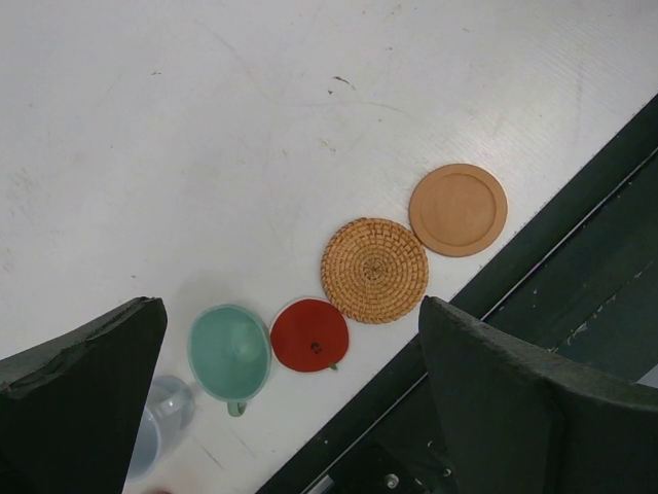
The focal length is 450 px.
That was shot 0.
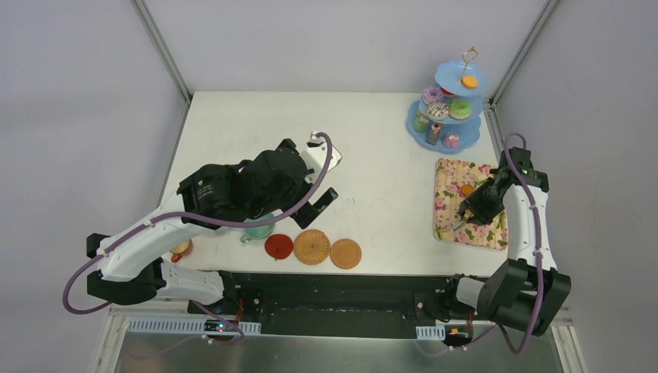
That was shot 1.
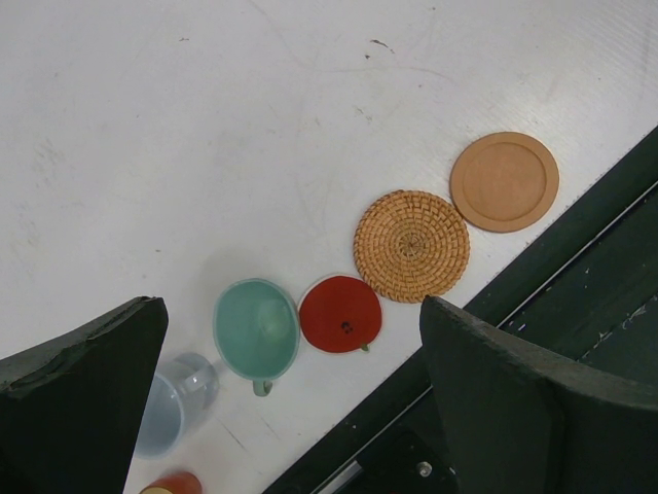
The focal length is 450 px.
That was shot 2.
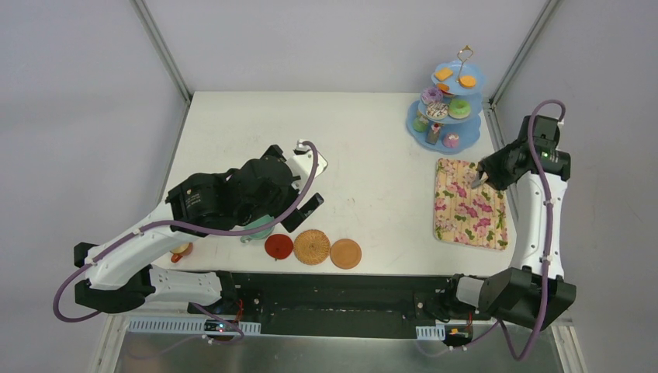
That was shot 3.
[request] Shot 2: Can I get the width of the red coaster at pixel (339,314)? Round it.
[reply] That'd be about 8 centimeters.
